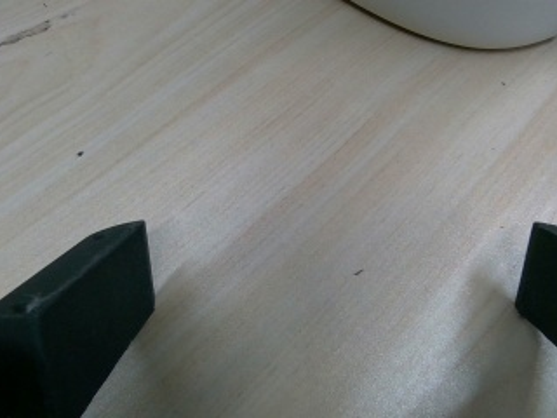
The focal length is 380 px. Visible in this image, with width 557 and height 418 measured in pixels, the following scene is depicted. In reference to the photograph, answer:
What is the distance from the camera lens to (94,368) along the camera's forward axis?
6.7 cm

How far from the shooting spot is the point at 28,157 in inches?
4.71

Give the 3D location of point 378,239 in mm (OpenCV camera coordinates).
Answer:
(27, 8, 101)

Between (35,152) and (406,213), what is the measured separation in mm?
114

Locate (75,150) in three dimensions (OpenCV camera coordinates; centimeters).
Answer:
(-6.3, -1.8, 12.0)

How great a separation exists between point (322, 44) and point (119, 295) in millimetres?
110

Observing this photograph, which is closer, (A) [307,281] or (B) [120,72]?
(A) [307,281]

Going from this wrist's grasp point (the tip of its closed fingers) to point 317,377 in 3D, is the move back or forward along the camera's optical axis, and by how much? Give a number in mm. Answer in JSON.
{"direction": "back", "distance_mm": 25}

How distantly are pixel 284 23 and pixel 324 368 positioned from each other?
0.398ft

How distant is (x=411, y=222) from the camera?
4.06 inches

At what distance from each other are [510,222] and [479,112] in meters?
0.040

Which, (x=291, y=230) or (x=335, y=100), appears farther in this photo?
(x=335, y=100)

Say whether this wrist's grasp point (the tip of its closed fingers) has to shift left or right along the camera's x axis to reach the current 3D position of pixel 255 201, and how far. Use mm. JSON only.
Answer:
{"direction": "left", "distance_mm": 24}

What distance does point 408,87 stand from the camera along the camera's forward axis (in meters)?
0.125

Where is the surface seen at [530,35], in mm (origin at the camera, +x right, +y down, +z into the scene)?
(86, -60, 124)

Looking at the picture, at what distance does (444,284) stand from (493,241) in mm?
20

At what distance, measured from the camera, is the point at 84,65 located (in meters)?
0.137

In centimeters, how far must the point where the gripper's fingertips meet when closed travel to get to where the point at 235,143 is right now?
4.1

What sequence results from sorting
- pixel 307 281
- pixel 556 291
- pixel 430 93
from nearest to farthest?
pixel 556 291
pixel 307 281
pixel 430 93

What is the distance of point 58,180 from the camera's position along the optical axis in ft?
0.379

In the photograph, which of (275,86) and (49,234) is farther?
(275,86)

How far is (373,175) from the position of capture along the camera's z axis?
111 mm

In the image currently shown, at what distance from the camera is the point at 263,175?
4.43 inches

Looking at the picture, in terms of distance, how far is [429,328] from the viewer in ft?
0.296

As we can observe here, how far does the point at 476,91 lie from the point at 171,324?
119 millimetres

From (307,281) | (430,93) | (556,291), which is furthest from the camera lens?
(430,93)

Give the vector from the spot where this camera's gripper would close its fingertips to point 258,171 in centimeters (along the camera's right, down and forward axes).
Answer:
(-2.3, -1.8, 0.1)
